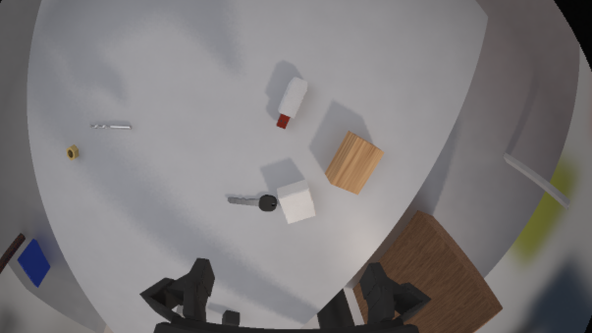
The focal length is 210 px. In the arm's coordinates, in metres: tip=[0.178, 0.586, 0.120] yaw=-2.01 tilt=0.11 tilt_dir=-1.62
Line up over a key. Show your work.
Key: pixel (260, 202)
Going straight down, the gripper lands at: (278, 195)
Gap right in the image ≈ -0.019 m
Gap up in the image ≈ -0.008 m
Image right, in the arm's axes = (cos(yaw), sin(yaw)) = (cos(-2.01), sin(-2.01)) = (-0.425, -0.905)
Image up, in the arm's axes = (-sin(yaw), cos(yaw)) = (0.905, -0.425)
Move = gap right * image right + gap up * image up = -0.019 * (-0.425, -0.905) + (-0.008) * (0.905, -0.425) = (0.001, 0.021) m
Target = tip + move = (0.178, 0.586) + (0.001, 0.021) = (0.179, 0.607) m
Distance to move = sqrt(0.001^2 + 0.021^2) = 0.021 m
Lined up already (within 0.02 m)? 0.021 >= 0.02, so no
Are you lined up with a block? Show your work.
Block: pixel (296, 201)
Going straight down, the gripper lands at: (278, 195)
Gap right in the image ≈ 0.017 m
Gap up in the image ≈ 0.005 m (as if seen from straight overhead; perspective puts the point's pixel below the landing spot)
Image right, in the arm's axes = (cos(yaw), sin(yaw)) = (cos(-2.01), sin(-2.01)) = (-0.425, -0.905)
Image up, in the arm's axes = (-sin(yaw), cos(yaw)) = (0.905, -0.425)
Move = gap right * image right + gap up * image up = 0.017 * (-0.425, -0.905) + 0.005 * (0.905, -0.425) = (-0.003, -0.018) m
Target = tip + move = (0.178, 0.586) + (-0.003, -0.018) = (0.175, 0.568) m
Distance to move = sqrt((-0.003)^2 + (-0.018)^2) = 0.018 m
Lined up (within 0.02 m)? 0.018 < 0.02, so yes
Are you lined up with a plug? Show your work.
Plug: pixel (292, 101)
Going straight down, the gripper lands at: (278, 195)
Gap right in the image ≈ 0.006 m
Gap up in the image ≈ 0.097 m
Image right, in the arm's axes = (cos(yaw), sin(yaw)) = (cos(-2.01), sin(-2.01)) = (-0.425, -0.905)
Image up, in the arm's axes = (-sin(yaw), cos(yaw)) = (0.905, -0.425)
Move = gap right * image right + gap up * image up = 0.006 * (-0.425, -0.905) + 0.097 * (0.905, -0.425) = (0.085, -0.047) m
Target = tip + move = (0.178, 0.586) + (0.085, -0.047) = (0.263, 0.539) m
Distance to move = sqrt(0.085^2 + (-0.047)^2) = 0.097 m
Lined up (within 0.02 m)? 0.097 >= 0.02, so no
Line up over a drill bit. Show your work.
Drill bit: pixel (113, 127)
Going straight down, the gripper lands at: (278, 195)
Gap right in the image ≈ -0.167 m
Gap up in the image ≈ 0.084 m
Image right, in the arm's axes = (cos(yaw), sin(yaw)) = (cos(-2.01), sin(-2.01)) = (-0.425, -0.905)
Image up, in the arm's axes = (-sin(yaw), cos(yaw)) = (0.905, -0.425)
Move = gap right * image right + gap up * image up = -0.167 * (-0.425, -0.905) + 0.084 * (0.905, -0.425) = (0.147, 0.115) m
Target = tip + move = (0.178, 0.586) + (0.147, 0.115) = (0.325, 0.701) m
Distance to move = sqrt(0.147^2 + 0.115^2) = 0.187 m
Lined up already (within 0.02 m)? 0.187 >= 0.02, so no
